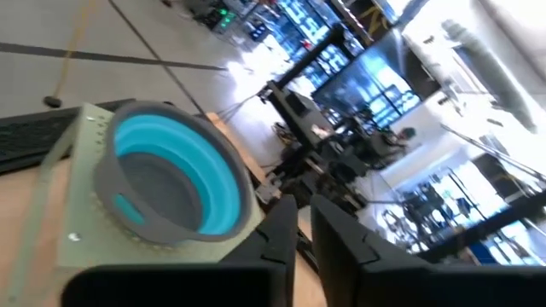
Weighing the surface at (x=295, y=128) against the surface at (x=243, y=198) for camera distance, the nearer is the surface at (x=243, y=198).
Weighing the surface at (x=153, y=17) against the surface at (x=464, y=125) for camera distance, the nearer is the surface at (x=153, y=17).
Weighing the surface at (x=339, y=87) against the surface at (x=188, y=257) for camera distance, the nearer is the surface at (x=188, y=257).
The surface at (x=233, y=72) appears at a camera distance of 408cm.
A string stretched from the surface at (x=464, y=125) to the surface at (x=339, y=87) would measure 447cm.
